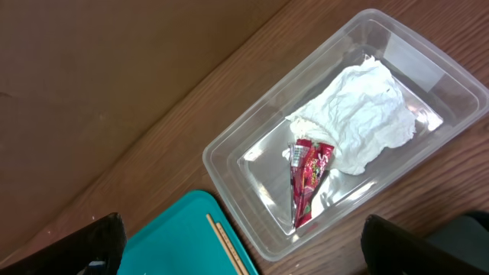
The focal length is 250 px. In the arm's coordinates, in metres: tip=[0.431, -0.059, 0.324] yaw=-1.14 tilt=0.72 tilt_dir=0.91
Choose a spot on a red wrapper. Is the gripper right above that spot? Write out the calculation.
Red wrapper: pixel (311, 153)
Going straight down, the gripper lands at: (321, 196)
Offset right in the picture ≈ -0.006 m
Offset up in the picture ≈ 0.063 m
Picture right, in the arm's axes = (cos(yaw), sin(yaw)) = (cos(-1.14), sin(-1.14)) = (0.418, -0.909)
Picture up, in the arm's axes = (-sin(yaw), cos(yaw)) = (0.909, 0.418)
Move = offset right × picture right + offset up × picture up = -0.006 × (0.418, -0.909) + 0.063 × (0.909, 0.418) = (0.055, 0.032) m
New position = tip + move = (0.431, -0.059) + (0.055, 0.032) = (0.486, -0.027) m
Length of the move = √(0.055² + 0.032²) = 0.064 m
Lined up (within 0.02 m)? 0.064 ≥ 0.02, so no
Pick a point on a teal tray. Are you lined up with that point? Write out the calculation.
Teal tray: pixel (176, 247)
Going straight down, the gripper lands at: (321, 196)
Offset right in the picture ≈ -0.276 m
Offset up in the picture ≈ -0.103 m
Picture right, in the arm's axes = (cos(yaw), sin(yaw)) = (cos(-1.14), sin(-1.14)) = (0.418, -0.909)
Picture up, in the arm's axes = (-sin(yaw), cos(yaw)) = (0.909, 0.418)
Move = offset right × picture right + offset up × picture up = -0.276 × (0.418, -0.909) + (-0.103) × (0.909, 0.418) = (-0.209, 0.208) m
New position = tip + move = (0.431, -0.059) + (-0.209, 0.208) = (0.222, 0.149) m
Length of the move = √((-0.209)² + 0.208²) = 0.295 m
Lined up (within 0.02 m)? 0.295 ≥ 0.02, so no
